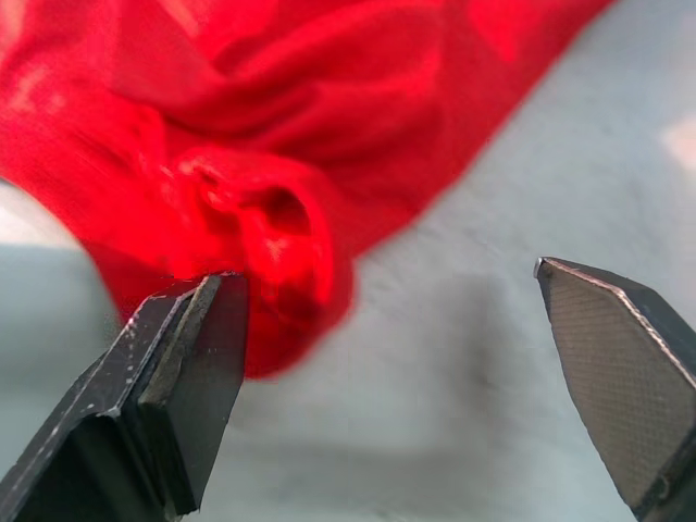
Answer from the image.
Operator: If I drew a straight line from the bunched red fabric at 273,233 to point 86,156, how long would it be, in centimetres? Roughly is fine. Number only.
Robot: 4
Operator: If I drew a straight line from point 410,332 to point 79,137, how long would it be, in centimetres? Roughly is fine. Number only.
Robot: 9
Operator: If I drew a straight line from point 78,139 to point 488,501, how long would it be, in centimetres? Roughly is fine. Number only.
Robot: 13
